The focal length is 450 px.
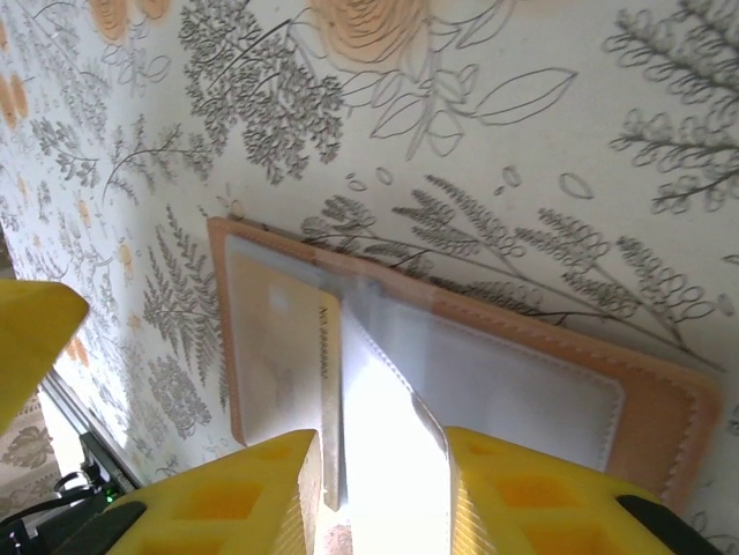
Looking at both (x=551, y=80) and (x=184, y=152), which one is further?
(x=184, y=152)

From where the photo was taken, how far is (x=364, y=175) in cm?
12.1

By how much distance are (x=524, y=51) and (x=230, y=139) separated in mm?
107

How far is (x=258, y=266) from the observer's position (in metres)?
0.155

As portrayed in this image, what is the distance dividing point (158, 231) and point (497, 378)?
0.179 metres

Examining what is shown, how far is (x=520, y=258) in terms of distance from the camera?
98mm

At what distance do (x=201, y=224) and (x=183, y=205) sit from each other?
0.049ft

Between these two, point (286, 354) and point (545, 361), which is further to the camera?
point (286, 354)

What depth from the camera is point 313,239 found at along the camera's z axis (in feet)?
0.467

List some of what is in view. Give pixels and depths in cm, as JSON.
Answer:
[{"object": "pocketed card", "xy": [271, 347], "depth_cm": 16.2}, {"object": "card holder", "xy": [676, 405], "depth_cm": 8.2}]

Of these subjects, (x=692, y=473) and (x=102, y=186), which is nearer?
(x=692, y=473)

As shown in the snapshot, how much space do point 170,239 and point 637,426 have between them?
19.7cm

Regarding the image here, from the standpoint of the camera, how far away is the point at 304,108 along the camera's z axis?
0.425 feet

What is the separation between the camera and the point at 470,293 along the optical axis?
0.109 meters

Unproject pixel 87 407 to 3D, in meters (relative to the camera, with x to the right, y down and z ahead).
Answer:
(-0.273, 0.124, 0.426)

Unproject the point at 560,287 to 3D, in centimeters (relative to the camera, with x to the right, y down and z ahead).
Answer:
(3.9, 0.2, 9.4)

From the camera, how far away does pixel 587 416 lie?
9.2cm

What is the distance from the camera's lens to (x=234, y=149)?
6.18 inches
